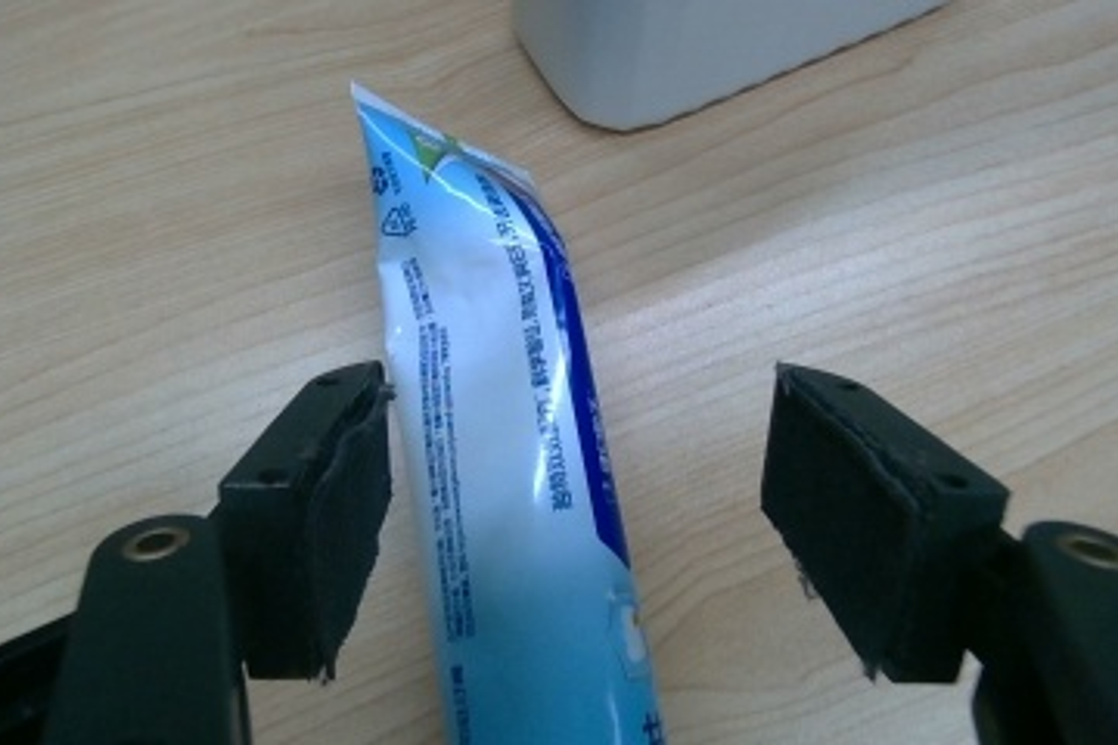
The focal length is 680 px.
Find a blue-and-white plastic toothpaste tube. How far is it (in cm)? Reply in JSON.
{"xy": [545, 665], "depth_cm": 12.2}
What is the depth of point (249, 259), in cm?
19.1
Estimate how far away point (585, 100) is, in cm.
18.9
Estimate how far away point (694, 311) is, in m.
0.177
